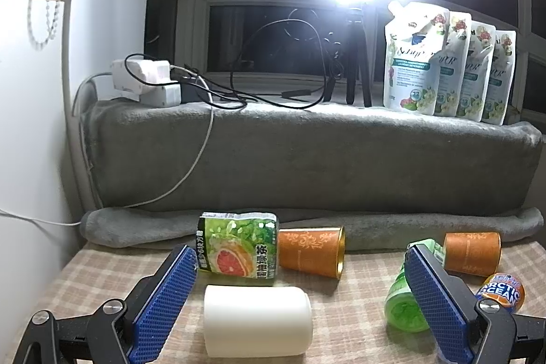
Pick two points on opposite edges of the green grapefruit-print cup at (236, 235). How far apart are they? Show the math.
Real size ≈ 7.9 cm
Edge pixels: (236, 277), (237, 213)
Size in pixels = √((237 - 236)² + (277 - 213)²) = 64 px
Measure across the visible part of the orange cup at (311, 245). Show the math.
Real size ≈ 6.1 cm
Edge pixels: (311, 228), (312, 275)
Size in pixels = √((312 - 311)² + (275 - 228)²) = 47 px
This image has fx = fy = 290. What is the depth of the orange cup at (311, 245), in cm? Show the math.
Distance from the camera = focal length × real size / size in pixels = 290 × 6.1 / 47 = 37.6 cm
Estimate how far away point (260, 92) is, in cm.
114.3
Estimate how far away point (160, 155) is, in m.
0.395
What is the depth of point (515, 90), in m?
1.167
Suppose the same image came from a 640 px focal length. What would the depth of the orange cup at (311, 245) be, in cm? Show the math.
Distance from the camera = focal length × real size / size in pixels = 640 × 6.1 / 47 = 83.1 cm
